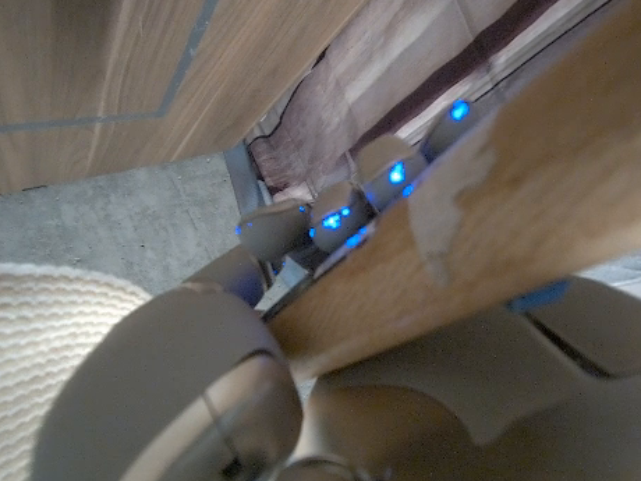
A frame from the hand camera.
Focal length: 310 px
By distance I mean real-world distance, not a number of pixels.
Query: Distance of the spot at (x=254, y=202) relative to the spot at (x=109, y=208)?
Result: Straight line: 31.2 cm.
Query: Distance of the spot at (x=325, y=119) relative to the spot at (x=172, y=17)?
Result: Straight line: 33.4 cm.
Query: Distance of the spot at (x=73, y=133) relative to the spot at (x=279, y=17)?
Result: Straight line: 35.3 cm.
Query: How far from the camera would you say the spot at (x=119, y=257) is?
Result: Roughly 69.6 cm from the viewpoint.
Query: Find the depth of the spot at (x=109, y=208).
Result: 70.8 cm from the camera.
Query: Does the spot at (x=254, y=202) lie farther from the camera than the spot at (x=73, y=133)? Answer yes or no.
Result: yes
